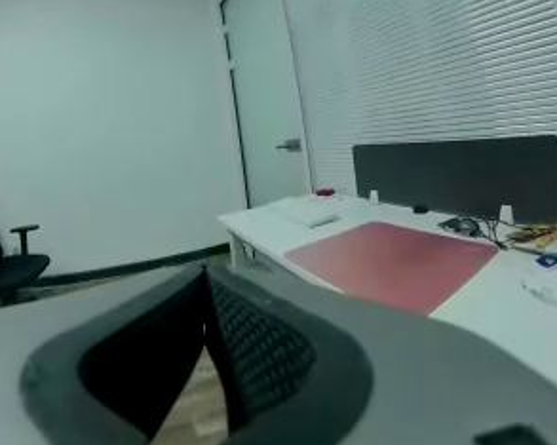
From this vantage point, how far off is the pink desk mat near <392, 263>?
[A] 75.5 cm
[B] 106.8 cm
A
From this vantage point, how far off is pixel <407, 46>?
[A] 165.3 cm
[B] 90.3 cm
B
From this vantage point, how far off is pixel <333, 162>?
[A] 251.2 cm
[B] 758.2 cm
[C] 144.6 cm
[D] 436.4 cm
C
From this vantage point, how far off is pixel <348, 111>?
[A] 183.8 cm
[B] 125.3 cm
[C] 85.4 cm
B
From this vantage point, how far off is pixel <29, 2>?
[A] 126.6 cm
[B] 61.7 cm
A
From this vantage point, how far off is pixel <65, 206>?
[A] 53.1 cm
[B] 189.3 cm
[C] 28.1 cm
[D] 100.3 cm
B
